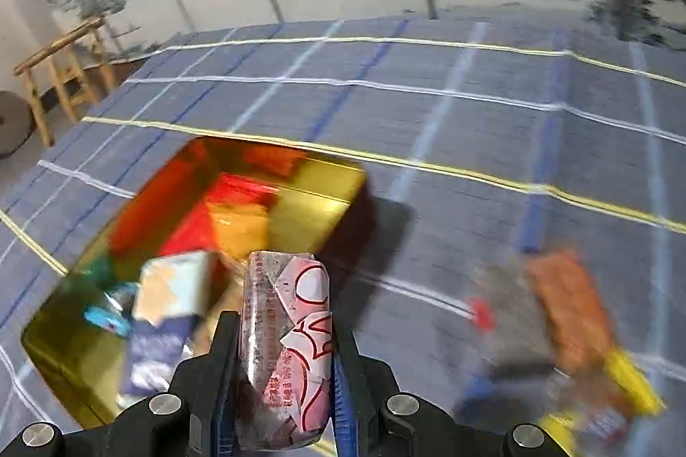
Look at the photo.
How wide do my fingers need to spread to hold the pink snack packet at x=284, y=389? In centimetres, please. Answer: 2.2
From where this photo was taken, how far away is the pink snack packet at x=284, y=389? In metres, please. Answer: 0.089
